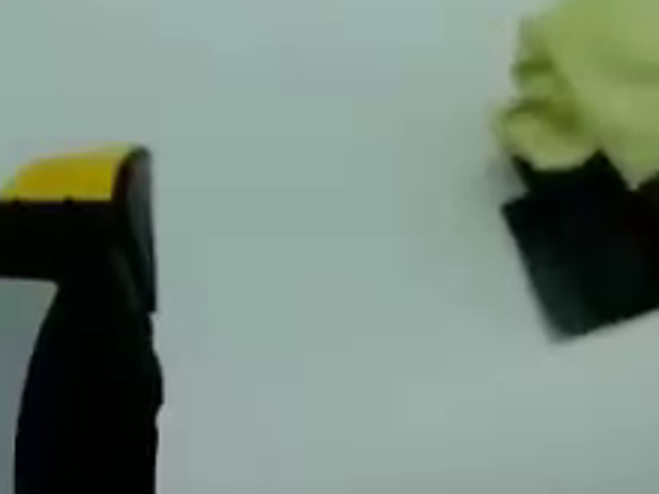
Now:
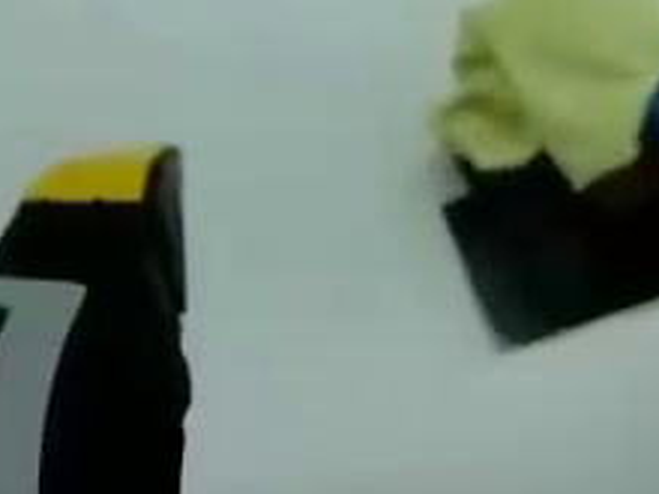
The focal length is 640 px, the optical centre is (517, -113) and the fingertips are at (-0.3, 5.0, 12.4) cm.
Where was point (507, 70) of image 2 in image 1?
[565, 75]
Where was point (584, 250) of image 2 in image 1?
[642, 251]
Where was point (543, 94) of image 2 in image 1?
[599, 98]
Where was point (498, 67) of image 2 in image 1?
[556, 73]
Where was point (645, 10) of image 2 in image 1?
out of view
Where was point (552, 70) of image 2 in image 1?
[607, 75]
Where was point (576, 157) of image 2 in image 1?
[631, 158]
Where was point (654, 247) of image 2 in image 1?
out of view
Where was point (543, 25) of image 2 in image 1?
[599, 32]
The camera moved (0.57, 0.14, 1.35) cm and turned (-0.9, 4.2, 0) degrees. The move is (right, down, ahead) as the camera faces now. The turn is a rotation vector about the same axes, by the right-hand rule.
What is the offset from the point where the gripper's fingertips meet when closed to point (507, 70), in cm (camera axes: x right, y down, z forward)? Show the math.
Match in image 1: (565, 75)
Lens distortion: too large to triangulate
Depth by eye ≈ 31.5 cm
Right of the camera ≈ -0.5 cm
Down from the camera ≈ 9.3 cm
From the fingertips = (right, down, depth) − fingertips = (-0.5, 9.3, 31.5) − (-0.3, 5.0, 12.4) = (-0.2, 4.3, 19.1) cm
Between the fingers? no
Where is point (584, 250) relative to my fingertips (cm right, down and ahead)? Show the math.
Match in image 1: (642, 251)
Lens distortion: too large to triangulate
Depth by eye ≈ 26.3 cm
Right of the camera ≈ 3.1 cm
Down from the camera ≈ 17.0 cm
From the fingertips = (right, down, depth) − fingertips = (3.1, 17.0, 26.3) − (-0.3, 5.0, 12.4) = (3.4, 12.0, 13.9) cm
Between the fingers? no
